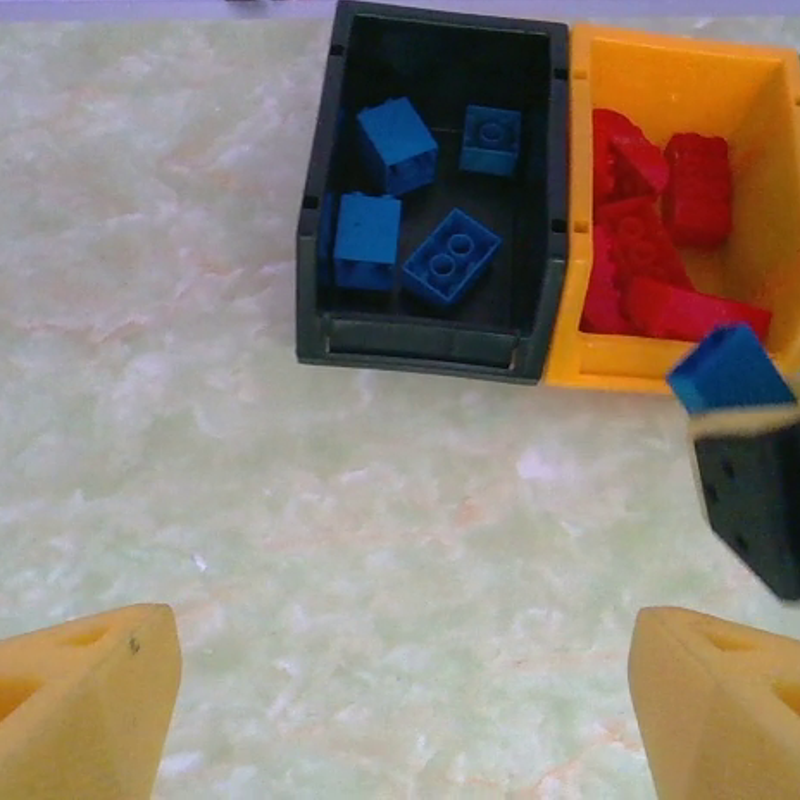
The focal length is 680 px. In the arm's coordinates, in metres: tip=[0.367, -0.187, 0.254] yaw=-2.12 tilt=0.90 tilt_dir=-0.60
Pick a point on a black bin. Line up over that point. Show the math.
Black bin: at (421, 340)
Where the gripper would land: (370, 640)
Gap right in the image ~ 0.020 m
Gap up in the image ~ 0.135 m
Image right, in the arm's axes = (cos(yaw), sin(yaw)) = (cos(-2.12), sin(-2.12)) = (-0.522, -0.853)
Image up, in the arm's axes = (-sin(yaw), cos(yaw)) = (0.853, -0.522)
Move = gap right * image right + gap up * image up = 0.020 * (-0.522, -0.853) + 0.135 * (0.853, -0.522) = (0.105, -0.088) m
Goal = tip + move = (0.367, -0.187) + (0.105, -0.088) = (0.472, -0.275) m
Distance to move = sqrt(0.105**2 + (-0.088)**2) = 0.137 m
Already lined up (within 0.02 m)? 0.137 >= 0.02, so no
